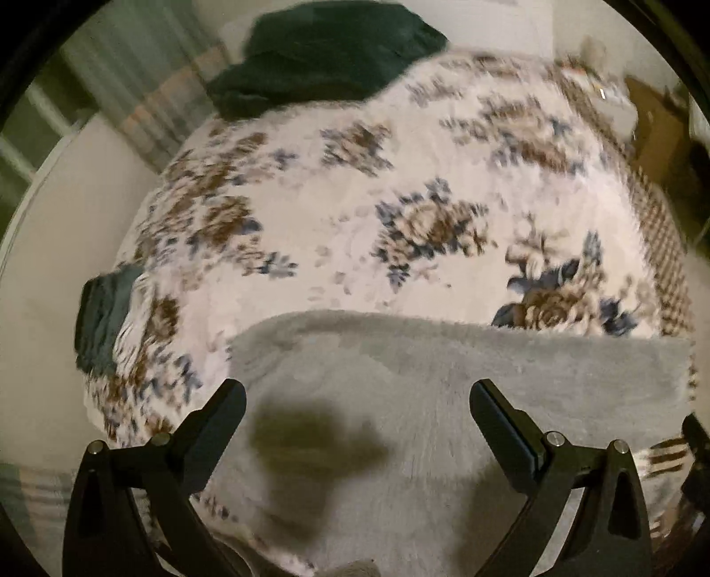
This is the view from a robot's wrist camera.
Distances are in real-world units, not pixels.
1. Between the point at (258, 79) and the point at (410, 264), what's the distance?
32.0 inches
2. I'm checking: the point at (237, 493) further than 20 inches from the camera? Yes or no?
no
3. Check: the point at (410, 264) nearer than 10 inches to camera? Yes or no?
no
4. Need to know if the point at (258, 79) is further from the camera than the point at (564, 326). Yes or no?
yes
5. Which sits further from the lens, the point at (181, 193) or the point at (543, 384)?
the point at (181, 193)
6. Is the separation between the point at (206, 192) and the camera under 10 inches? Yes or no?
no
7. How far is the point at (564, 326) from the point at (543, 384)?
3.6 inches
